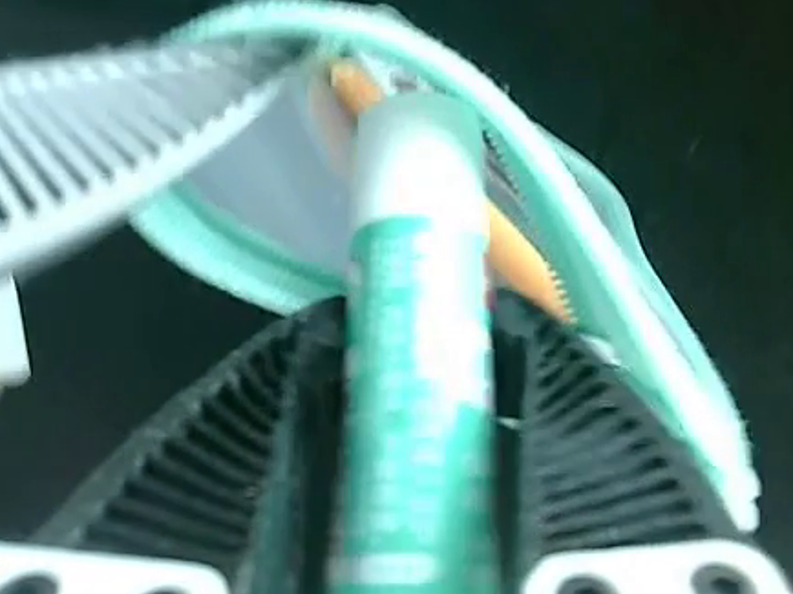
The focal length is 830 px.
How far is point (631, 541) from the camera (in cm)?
8.1
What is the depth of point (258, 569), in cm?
8.3
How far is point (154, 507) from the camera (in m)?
0.09
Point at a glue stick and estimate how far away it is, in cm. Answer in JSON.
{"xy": [413, 558], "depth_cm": 10.1}
